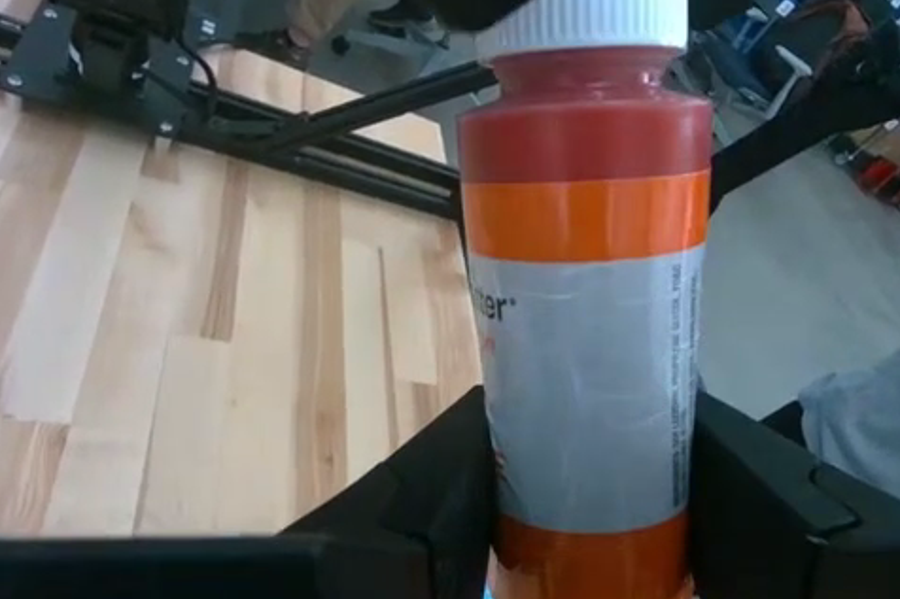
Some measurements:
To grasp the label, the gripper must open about 3cm.
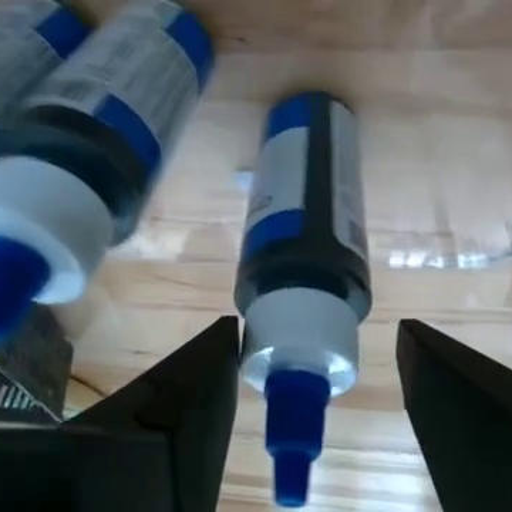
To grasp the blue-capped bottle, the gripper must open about 3cm.
